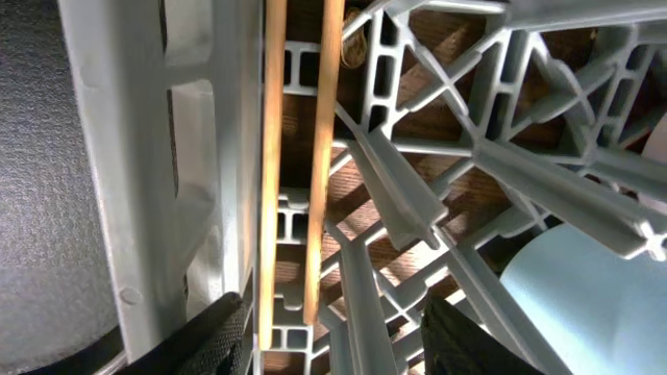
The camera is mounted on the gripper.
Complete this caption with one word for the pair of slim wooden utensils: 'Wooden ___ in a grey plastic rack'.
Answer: chopsticks
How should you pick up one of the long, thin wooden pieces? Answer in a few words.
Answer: Pinch it gently across its width.
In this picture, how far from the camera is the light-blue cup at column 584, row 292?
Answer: about 12.2 cm
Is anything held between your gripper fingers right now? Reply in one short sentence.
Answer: No, the fingers are apart and not holding anything.
